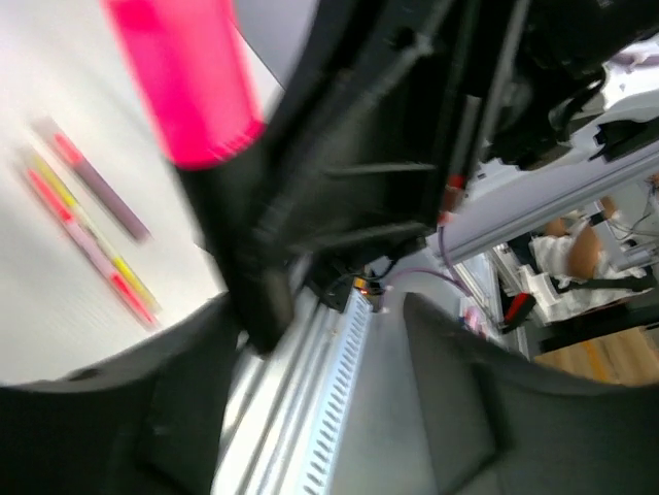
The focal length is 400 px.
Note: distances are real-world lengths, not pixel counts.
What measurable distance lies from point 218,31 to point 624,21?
0.178 metres

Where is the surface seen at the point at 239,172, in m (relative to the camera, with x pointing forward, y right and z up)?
(0.103, -0.023, 0.020)

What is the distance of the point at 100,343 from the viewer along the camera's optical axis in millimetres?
274

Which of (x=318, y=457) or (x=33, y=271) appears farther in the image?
(x=318, y=457)

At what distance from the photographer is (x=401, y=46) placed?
0.387 ft

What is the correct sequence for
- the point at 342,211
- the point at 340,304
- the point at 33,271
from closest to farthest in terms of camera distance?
the point at 342,211, the point at 33,271, the point at 340,304

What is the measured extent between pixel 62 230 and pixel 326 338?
0.931ft

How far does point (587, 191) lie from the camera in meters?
0.714

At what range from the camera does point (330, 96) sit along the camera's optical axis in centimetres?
11.8

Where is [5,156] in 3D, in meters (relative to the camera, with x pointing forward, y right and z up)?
(0.281, -0.231, 0.067)

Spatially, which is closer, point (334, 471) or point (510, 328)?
point (334, 471)

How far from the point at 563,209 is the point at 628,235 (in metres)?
0.224

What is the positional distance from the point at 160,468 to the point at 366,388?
419mm

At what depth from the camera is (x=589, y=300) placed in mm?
1370

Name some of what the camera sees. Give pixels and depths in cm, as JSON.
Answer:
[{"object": "purplish stick", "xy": [98, 190], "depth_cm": 32.1}]

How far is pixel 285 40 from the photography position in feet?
2.366

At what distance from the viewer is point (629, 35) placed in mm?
175

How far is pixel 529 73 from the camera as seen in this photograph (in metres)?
0.218
